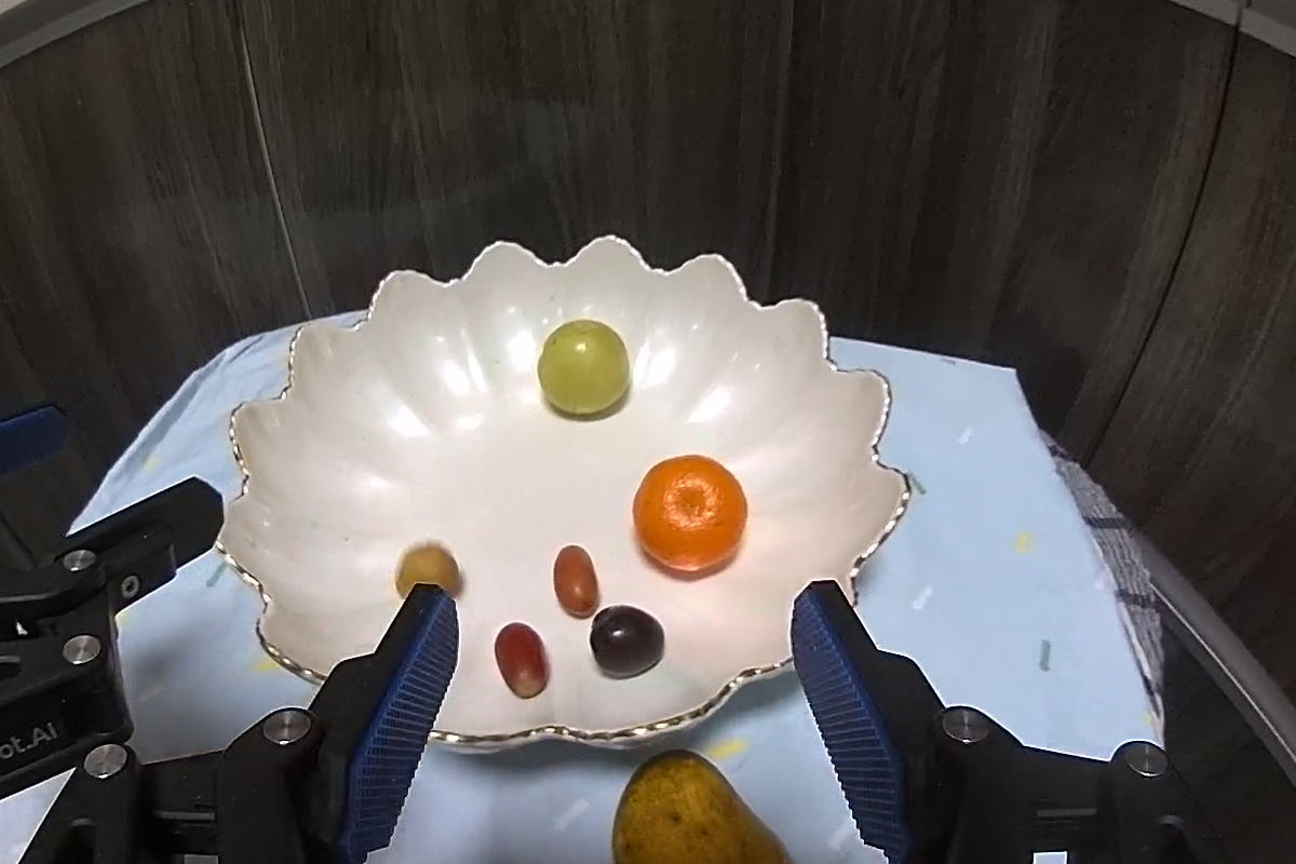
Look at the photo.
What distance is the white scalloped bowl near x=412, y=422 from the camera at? 337 mm
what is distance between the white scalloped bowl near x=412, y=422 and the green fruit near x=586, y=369 97 mm
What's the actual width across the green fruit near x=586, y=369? 46 mm
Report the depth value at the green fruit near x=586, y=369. 327 mm
